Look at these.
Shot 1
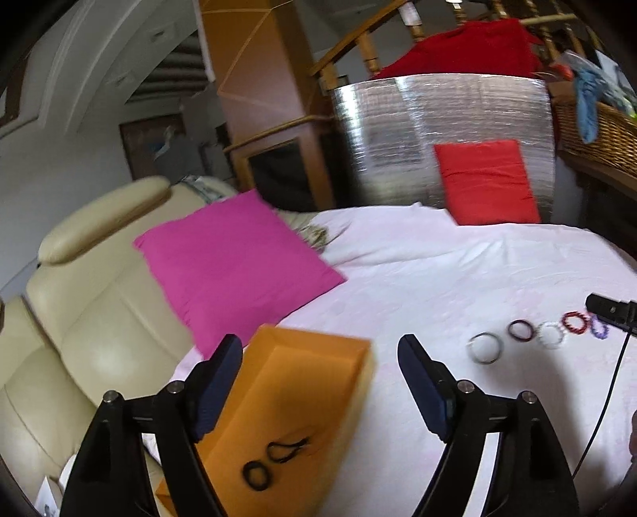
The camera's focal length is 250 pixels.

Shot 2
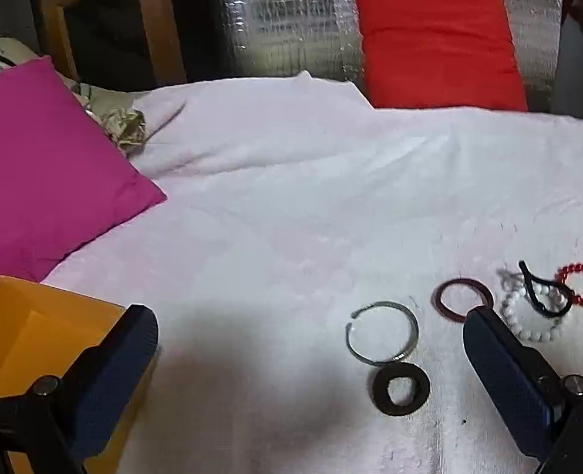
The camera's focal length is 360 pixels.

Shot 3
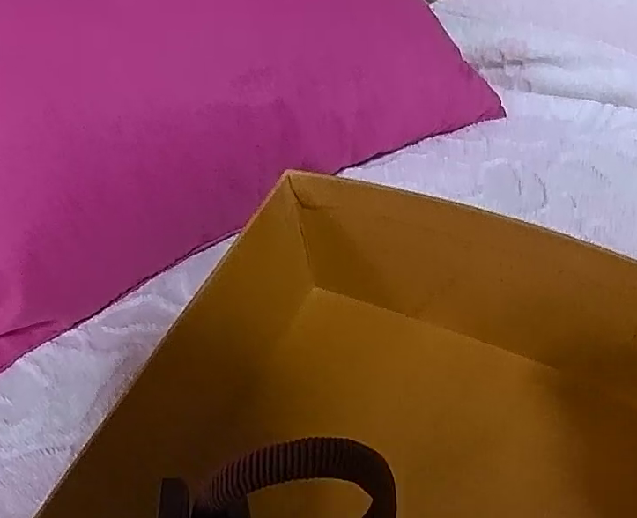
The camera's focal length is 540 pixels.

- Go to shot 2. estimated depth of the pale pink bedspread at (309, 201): 454 millimeters
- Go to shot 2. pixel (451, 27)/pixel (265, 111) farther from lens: pixel (451, 27)
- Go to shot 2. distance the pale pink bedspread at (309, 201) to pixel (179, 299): 203 millimeters
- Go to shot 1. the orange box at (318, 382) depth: 355 millimeters
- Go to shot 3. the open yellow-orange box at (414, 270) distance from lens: 196 millimeters
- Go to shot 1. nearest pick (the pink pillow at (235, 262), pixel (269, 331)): pixel (269, 331)
